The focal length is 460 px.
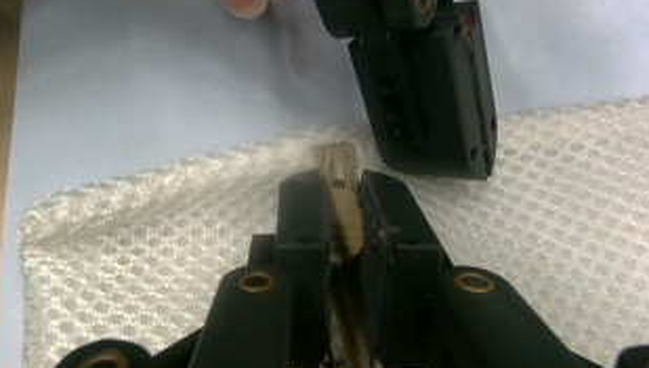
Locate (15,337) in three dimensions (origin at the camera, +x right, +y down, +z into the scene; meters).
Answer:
(-0.072, 0.036, 0.100)

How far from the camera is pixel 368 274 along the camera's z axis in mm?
82

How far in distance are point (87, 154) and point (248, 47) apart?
0.058 meters

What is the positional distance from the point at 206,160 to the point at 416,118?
5.5 cm

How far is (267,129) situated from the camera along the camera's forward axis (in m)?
0.129

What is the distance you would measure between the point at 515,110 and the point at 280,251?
0.309 ft

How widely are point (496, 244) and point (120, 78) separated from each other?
4.54 inches

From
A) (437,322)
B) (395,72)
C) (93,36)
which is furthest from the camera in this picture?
(93,36)

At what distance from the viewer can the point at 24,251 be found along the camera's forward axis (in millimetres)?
106

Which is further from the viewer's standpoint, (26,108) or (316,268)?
(26,108)

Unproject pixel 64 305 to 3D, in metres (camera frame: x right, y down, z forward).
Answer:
(-0.061, 0.028, 0.102)

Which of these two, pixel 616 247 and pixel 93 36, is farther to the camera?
pixel 93 36

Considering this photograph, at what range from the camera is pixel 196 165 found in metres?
0.118

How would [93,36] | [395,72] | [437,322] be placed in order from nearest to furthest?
[437,322]
[395,72]
[93,36]

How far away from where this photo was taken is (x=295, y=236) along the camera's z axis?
7.5 centimetres

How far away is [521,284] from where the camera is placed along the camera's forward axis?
0.110 metres

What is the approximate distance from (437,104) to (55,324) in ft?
0.319

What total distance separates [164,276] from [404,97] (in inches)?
2.69

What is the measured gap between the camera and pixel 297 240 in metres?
0.074

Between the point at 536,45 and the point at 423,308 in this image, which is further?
the point at 536,45

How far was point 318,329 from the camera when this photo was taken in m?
0.073

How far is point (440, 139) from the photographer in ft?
0.323

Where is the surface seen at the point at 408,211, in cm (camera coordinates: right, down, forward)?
(1.5, 0.5, 8.2)
